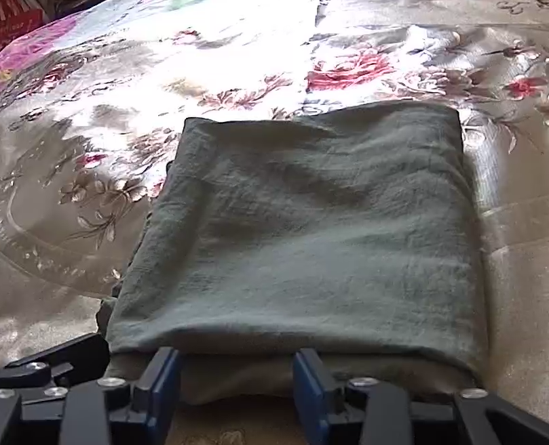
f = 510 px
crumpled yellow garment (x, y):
Not in view.
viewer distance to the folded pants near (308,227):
287 millimeters.
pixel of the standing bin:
Not in frame.
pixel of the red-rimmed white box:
Not in frame.
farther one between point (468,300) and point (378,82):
Point (378,82).
